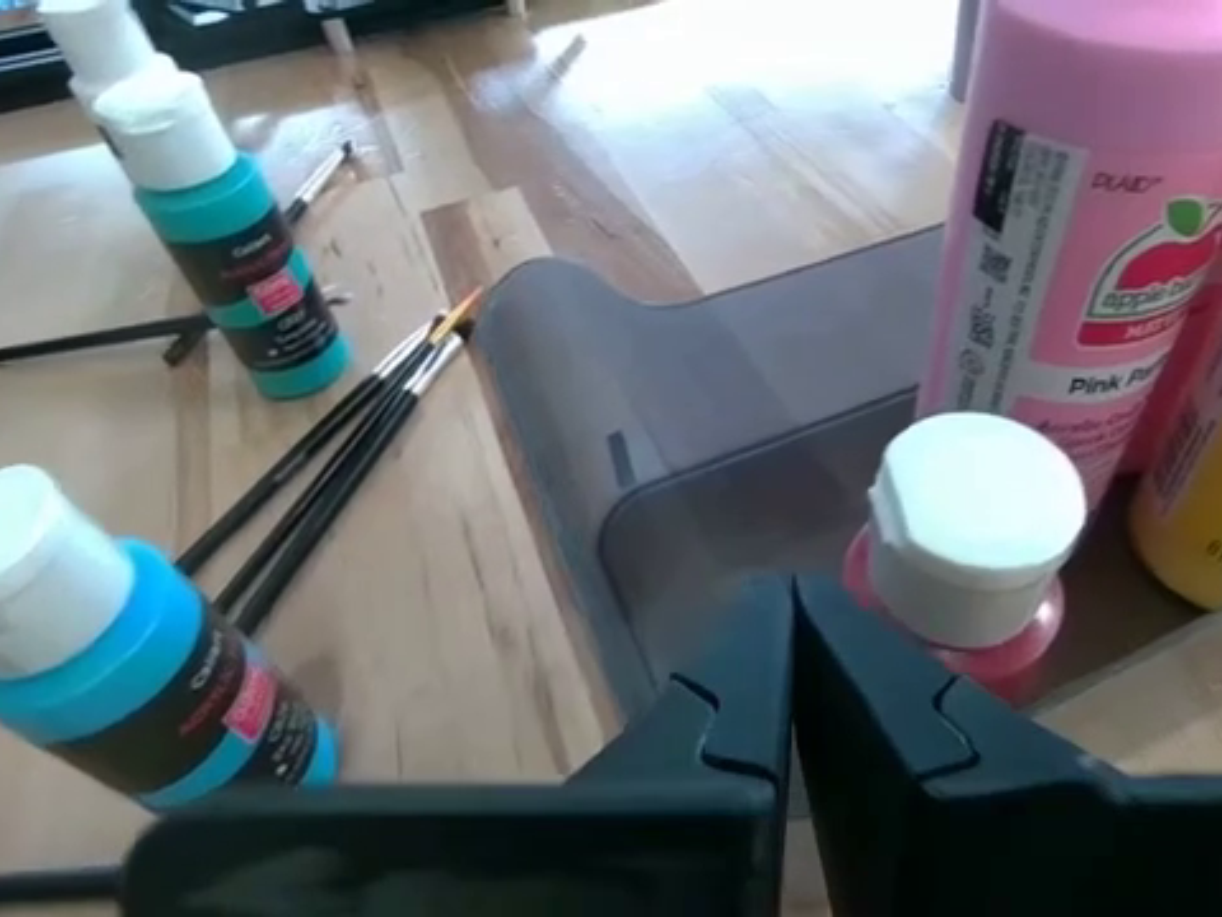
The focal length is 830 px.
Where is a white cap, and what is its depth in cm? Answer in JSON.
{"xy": [11, 574], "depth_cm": 11.7}
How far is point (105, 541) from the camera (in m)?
0.136
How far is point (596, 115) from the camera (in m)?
0.409
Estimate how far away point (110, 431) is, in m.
0.276
